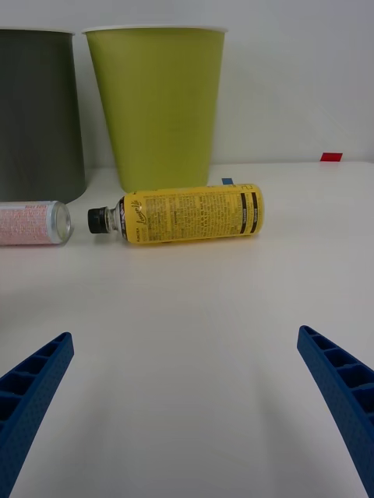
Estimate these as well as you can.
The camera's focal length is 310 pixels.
From this photo, how wide is the yellow bottle at (188, 214)? Give it in metres.
Answer:
0.063
depth check: the yellow bottle at (188, 214) vs the light green bin at (157, 105), which is farther
Answer:
light green bin
How long is it, the yellow bottle at (188, 214)? Give it in metres.
Answer:
0.203
